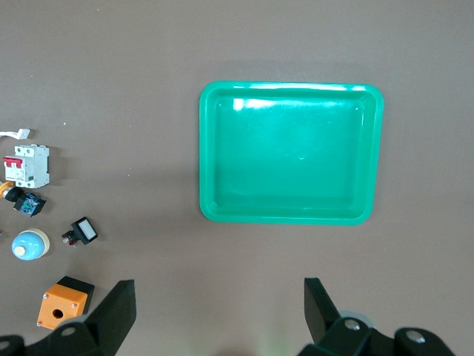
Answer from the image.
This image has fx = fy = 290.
[request] Would the gripper still be short of the tray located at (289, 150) after advancing 0.2 m in the direction it points?
[reply] yes
[request] In order to align with the tray, should the arm translate left or right?
[reply] Confirmed: right.
[request] Vertically, in the tool's frame, how far is it from the tool tip's line to the tray in metres?
[reply] A correction of 0.070 m up.
